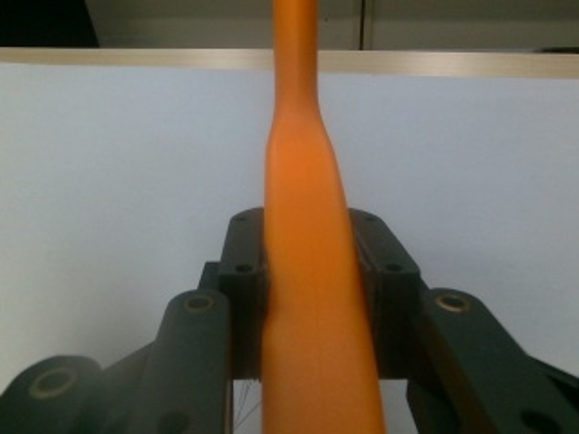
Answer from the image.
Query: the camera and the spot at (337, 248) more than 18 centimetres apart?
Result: Nope.
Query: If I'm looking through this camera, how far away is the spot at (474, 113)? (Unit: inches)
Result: 11.6 inches.
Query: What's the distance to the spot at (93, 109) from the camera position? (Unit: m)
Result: 0.353 metres.
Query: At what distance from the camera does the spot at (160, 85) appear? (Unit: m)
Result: 0.376 metres.
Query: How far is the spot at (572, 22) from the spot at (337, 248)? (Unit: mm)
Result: 1456 millimetres.
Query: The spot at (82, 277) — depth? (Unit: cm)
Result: 21.0 centimetres.
